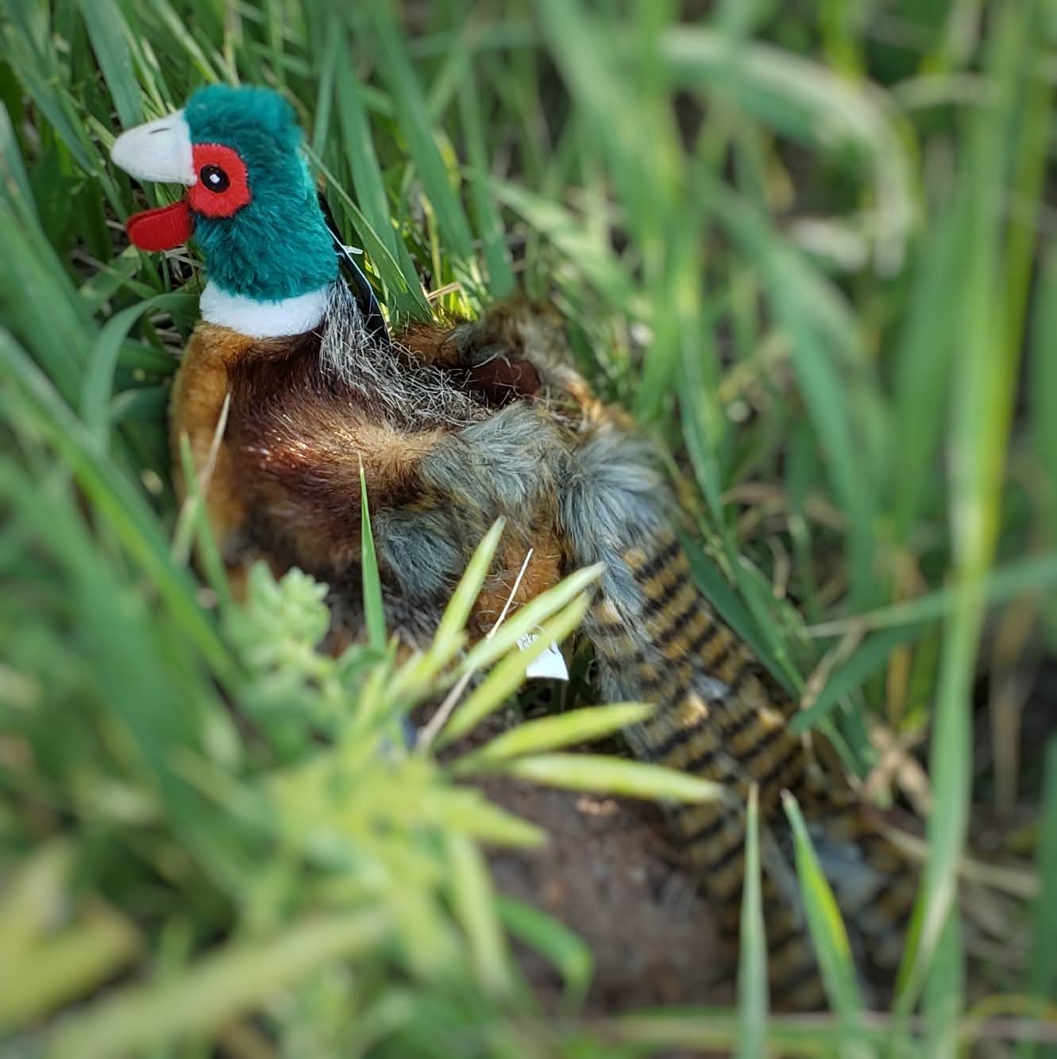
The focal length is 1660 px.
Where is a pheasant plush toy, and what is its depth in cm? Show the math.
Position in the image: (462, 479)
Endpoints: (125, 136), (900, 944)
Apparent size = √((900 - 125)² + (944 - 136)²) = 1120 px
True size ≈ 34.6 cm
Depth = focal length · true size / apparent size = 1660 · 34.6 / 1120 = 51.3 cm
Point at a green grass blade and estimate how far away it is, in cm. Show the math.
Position in the image: (611, 777)
Endpoints: (499, 764), (723, 792)
Apparent size = √((723 - 499)² + (792 - 764)²) = 226 px
True size ≈ 5.4 cm
Depth = focal length · true size / apparent size = 1660 · 5.4 / 226 = 39.7 cm
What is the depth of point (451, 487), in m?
0.511
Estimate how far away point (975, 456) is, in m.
0.406
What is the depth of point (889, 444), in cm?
47.0
